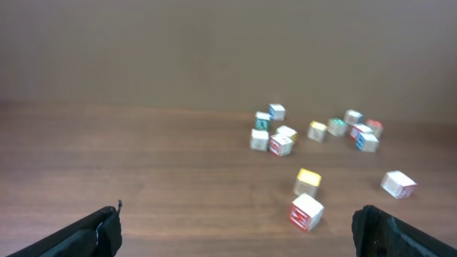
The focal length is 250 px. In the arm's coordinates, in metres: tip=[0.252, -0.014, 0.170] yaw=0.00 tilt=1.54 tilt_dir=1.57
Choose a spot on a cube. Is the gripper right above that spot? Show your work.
Cube: at (307, 209)
Spot straight below the gripper: below the image
Offset right in the image ≈ 0.104 m
Offset up in the image ≈ 0.165 m
Image right, in the arm's axes = (cos(yaw), sin(yaw)) = (cos(0.00), sin(0.00)) = (1.000, 0.000)
Image up, in the arm's axes = (-sin(yaw), cos(yaw)) = (0.000, 1.000)
Move = offset right × image right + offset up × image up = 0.104 × (1.000, 0.000) + 0.165 × (0.000, 1.000) = (0.104, 0.165) m
Goal = tip + move = (0.252, -0.014) + (0.104, 0.165) = (0.356, 0.151) m
Distance to move = √(0.104² + 0.165²) = 0.195 m
Lined up (within 0.02 m)? 0.195 ≥ 0.02, so no
